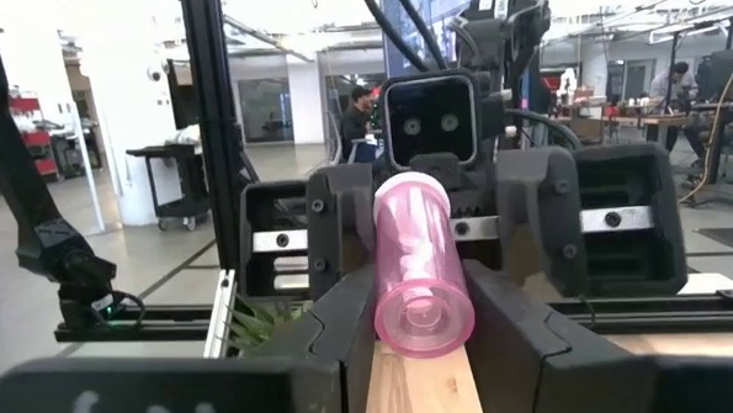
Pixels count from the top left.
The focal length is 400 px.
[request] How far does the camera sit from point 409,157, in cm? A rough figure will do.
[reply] 20 cm
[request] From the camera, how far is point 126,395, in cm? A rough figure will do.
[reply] 4 cm
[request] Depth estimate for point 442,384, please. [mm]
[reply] 454 mm
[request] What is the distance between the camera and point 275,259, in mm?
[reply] 192 mm
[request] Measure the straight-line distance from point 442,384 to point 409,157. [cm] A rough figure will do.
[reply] 34 cm
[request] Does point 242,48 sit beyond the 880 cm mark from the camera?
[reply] no
